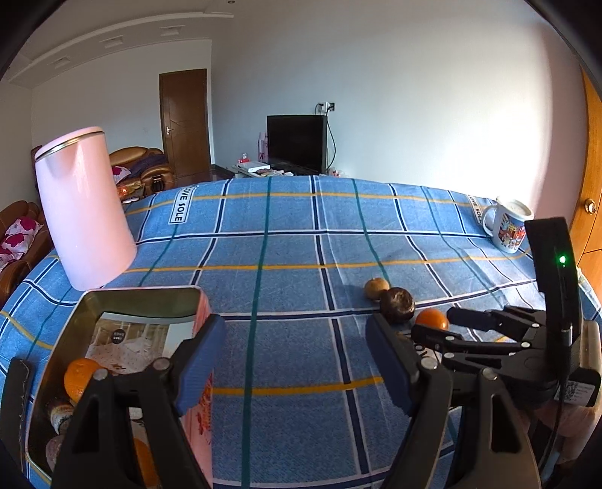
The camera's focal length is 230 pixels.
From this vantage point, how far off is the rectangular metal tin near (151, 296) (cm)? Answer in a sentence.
The rectangular metal tin near (151, 296) is at a depth of 18.5 cm.

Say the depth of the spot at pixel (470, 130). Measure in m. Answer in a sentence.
From the lens, the spot at pixel (470, 130) is about 0.775 m away.

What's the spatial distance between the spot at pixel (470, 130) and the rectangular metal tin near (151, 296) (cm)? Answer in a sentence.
The estimated distance from the rectangular metal tin near (151, 296) to the spot at pixel (470, 130) is 137.5 cm.

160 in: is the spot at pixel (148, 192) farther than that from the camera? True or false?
False.

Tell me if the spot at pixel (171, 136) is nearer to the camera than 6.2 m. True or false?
True.

